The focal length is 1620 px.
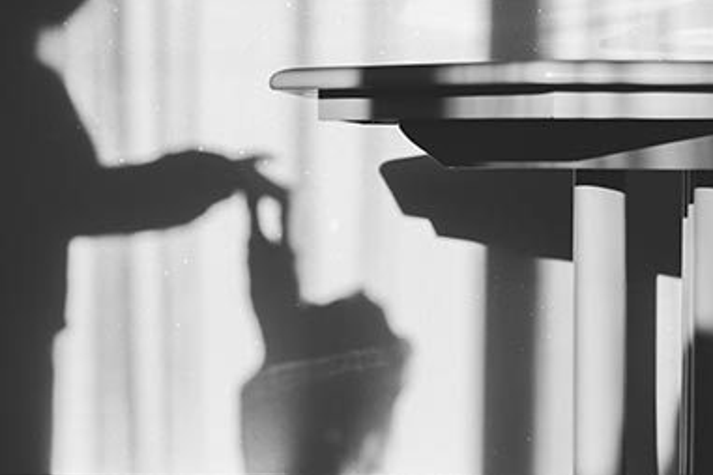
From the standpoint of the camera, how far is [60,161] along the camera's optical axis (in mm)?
3145

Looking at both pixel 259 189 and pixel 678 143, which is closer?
pixel 678 143

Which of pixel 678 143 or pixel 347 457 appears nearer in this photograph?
pixel 678 143

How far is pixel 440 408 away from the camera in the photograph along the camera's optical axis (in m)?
3.14

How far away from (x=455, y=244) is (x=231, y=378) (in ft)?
1.67

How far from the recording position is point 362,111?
2.15 m

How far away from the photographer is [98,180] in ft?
10.3

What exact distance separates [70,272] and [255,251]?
14.3 inches

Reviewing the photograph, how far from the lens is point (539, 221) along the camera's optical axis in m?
3.13

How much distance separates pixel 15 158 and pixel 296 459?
0.80m

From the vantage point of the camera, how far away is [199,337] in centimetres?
314

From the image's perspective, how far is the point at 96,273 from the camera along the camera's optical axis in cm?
315

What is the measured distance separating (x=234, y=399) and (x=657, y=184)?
92 centimetres

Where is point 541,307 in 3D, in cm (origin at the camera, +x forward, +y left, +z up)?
(313, -36, -14)

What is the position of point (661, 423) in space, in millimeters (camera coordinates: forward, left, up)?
(3118, -588, -359)

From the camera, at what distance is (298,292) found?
314 centimetres

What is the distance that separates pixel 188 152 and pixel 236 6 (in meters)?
0.30

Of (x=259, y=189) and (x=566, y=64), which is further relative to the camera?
(x=259, y=189)

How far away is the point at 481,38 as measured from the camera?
10.2 ft

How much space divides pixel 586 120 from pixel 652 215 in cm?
102

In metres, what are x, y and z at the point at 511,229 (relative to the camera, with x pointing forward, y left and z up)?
(3.13, -0.30, 0.02)
